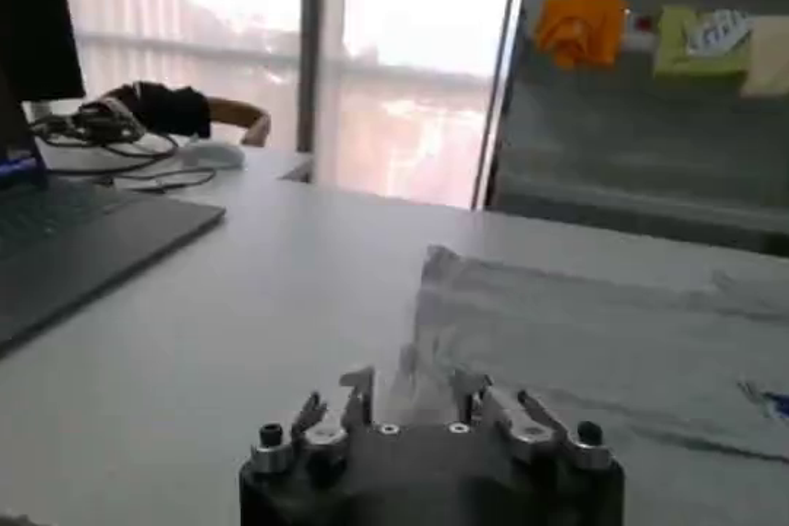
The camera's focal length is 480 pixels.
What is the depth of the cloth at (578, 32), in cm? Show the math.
Actual size ≈ 18.6 cm
Edge pixels: (535, 32), (622, 32)
Size in pixels = 622 − 535 = 87 px
Distance from the camera = focal length × actual size ÷ size in pixels = 480 × 18.6 ÷ 87 = 102.6 cm
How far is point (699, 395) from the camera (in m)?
0.35
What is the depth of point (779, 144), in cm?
141.7
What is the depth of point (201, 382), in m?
0.31
